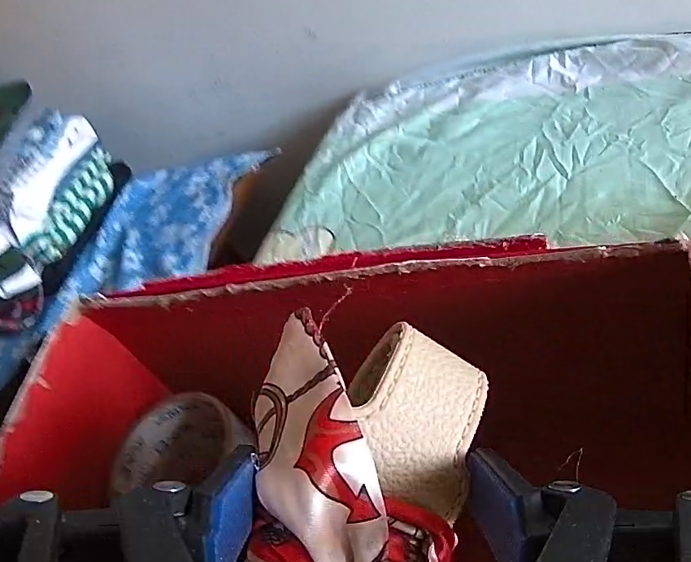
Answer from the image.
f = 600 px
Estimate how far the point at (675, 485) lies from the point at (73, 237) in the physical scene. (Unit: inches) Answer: 25.1 in
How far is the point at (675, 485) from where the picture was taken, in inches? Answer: 8.8 in
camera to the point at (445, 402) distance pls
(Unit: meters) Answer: 0.135 m
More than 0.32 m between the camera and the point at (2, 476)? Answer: no
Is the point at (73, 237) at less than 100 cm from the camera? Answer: yes
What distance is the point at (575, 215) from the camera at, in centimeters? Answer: 36.8 cm
